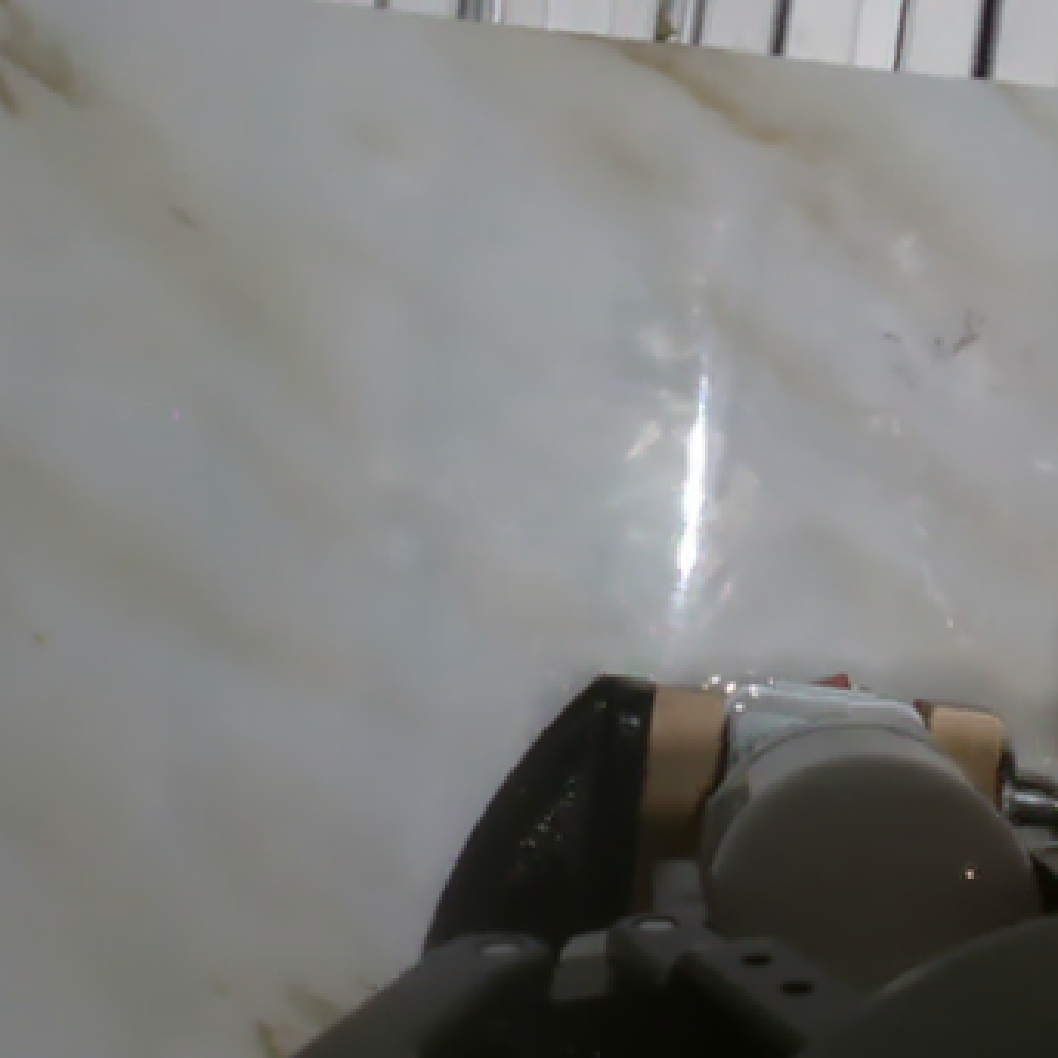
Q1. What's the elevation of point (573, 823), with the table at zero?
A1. 0.8 inches

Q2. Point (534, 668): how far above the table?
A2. 0.0 inches

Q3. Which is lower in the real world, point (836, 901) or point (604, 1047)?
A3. point (836, 901)

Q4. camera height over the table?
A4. 12.1 inches

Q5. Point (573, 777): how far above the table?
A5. 0.8 inches

